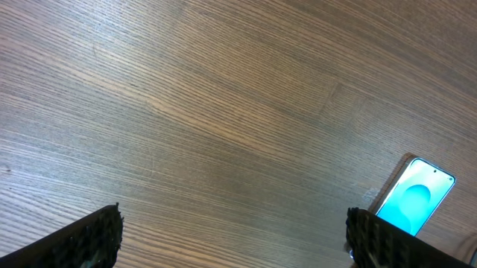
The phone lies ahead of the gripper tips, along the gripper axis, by 0.158 m.
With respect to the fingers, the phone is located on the right.
